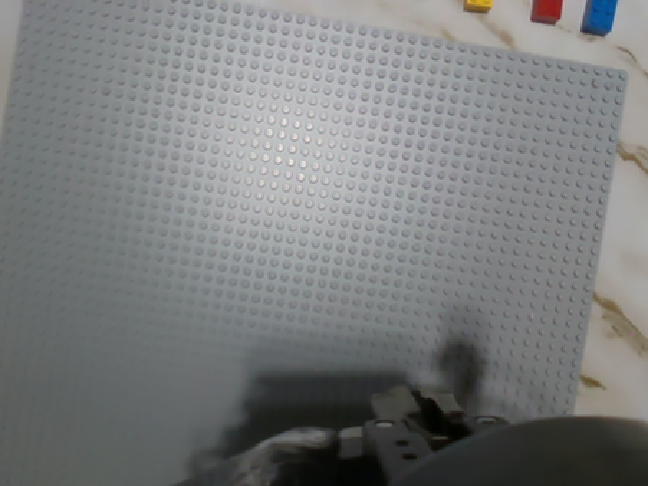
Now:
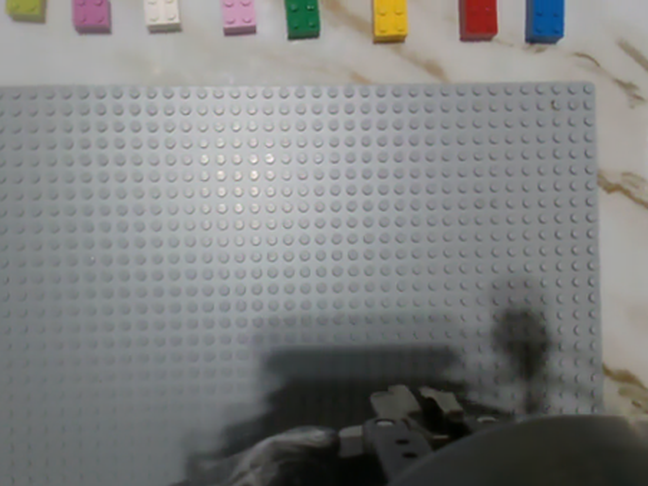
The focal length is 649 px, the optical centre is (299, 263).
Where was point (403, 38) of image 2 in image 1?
[487, 9]
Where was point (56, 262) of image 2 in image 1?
[192, 132]
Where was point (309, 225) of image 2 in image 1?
[387, 140]
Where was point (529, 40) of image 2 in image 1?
[584, 30]
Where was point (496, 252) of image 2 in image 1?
[527, 189]
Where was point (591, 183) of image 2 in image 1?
[611, 149]
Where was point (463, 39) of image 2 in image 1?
[533, 19]
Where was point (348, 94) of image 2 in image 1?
[436, 44]
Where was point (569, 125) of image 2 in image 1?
[603, 101]
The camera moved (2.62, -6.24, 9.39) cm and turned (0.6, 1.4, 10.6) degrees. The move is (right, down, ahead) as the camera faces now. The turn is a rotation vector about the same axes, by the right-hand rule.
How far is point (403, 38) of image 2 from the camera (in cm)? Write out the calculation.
Same point in image 1: (487, 9)
Lens distortion: small
With the camera's turn undone = (487, 9) rotated by (-0.6, -1.4, -10.6) degrees = (421, -10)
Parallax in y = -10 - 38 = -48 px
Pixels from centre = -10 - 263 = -273 px
Depth = (focal length * move down - pixels from centre * move ahead) / parallax = (649 * (-6.24) - (-273) * 9.39) / (-48) = (-4049.76 - (-2563.47)) / (-48) = -1486.29 / (-48) = 31.0 cm
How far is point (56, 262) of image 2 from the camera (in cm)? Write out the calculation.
Same point in image 1: (192, 132)
Lens distortion: small
With the camera's turn undone = (192, 132) rotated by (-0.6, -1.4, -10.6) degrees = (154, 162)
Parallax in y = 162 - 262 = -100 px
Pixels from centre = 162 - 263 = -101 px
Depth = (focal length * move down - pixels from centre * move ahead) / parallax = (649 * (-6.24) - (-101) * 9.39) / (-100) = (-4049.76 - (-948.39)) / (-100) = -3101.37 / (-100) = 31.0 cm
